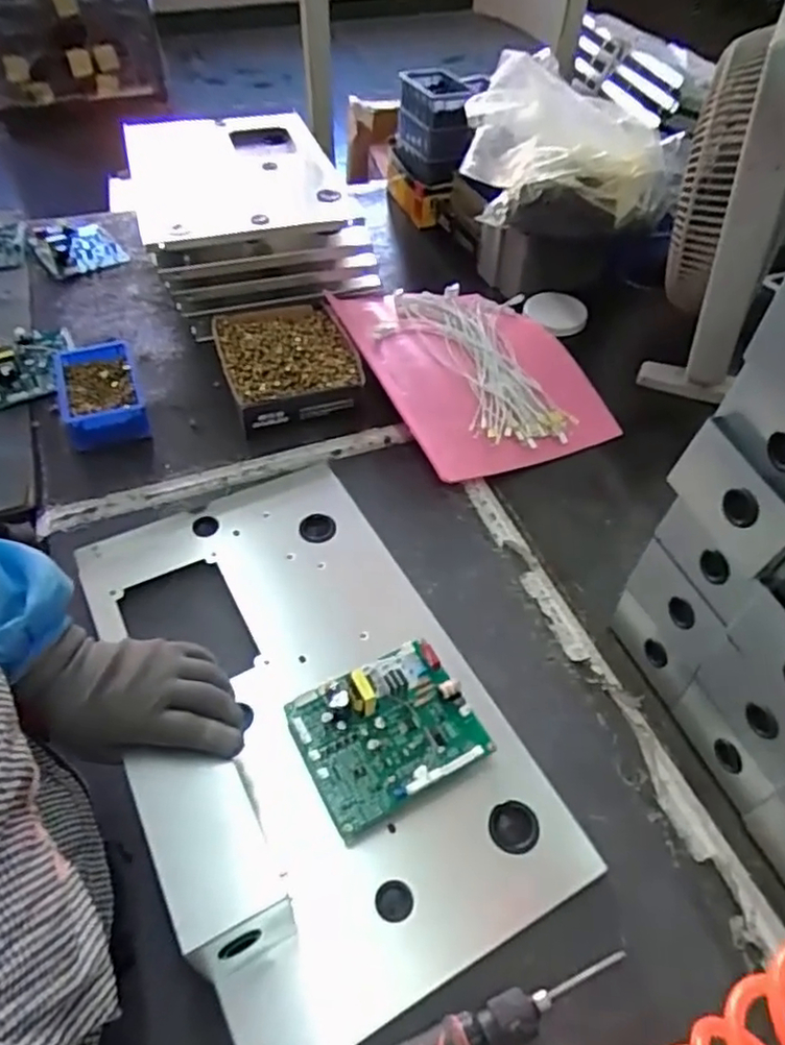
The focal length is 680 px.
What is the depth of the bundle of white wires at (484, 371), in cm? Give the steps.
Endpoints: (411, 293), (565, 444)
Actual size ≈ 29.6 cm
Size in the image = √((565 − 411)² + (444 − 293)²) = 216 px
Distance from the camera = focal length × actual size / size in the image = 680 × 29.6 / 216 = 93.2 cm
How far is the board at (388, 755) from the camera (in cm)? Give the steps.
Endpoints: (312, 778), (460, 687)
Actual size ≈ 15.1 cm
Size in the image = √((460 − 312)² + (778 − 687)²) = 174 px
Distance from the camera = focal length × actual size / size in the image = 680 × 15.1 / 174 = 59.0 cm
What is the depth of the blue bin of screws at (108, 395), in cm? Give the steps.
Endpoints: (89, 346), (110, 446)
Actual size ≈ 14.0 cm
Size in the image = √((110 − 89)² + (446 − 346)²) = 102 px
Distance from the camera = focal length × actual size / size in the image = 680 × 14.0 / 102 = 93.3 cm
